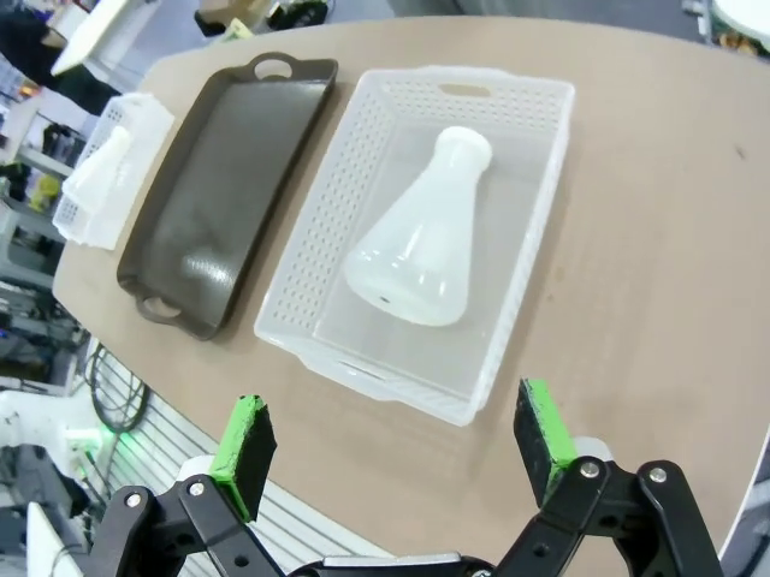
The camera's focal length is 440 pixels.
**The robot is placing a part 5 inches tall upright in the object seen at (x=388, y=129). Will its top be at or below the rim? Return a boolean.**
False

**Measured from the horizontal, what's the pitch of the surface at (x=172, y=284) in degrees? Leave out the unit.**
0

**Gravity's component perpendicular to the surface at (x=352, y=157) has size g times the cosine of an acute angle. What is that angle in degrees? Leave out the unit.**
85

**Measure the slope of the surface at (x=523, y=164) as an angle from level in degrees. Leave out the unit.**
1

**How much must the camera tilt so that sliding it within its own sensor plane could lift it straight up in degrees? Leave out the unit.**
61

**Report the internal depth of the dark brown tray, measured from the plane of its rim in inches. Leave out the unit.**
1

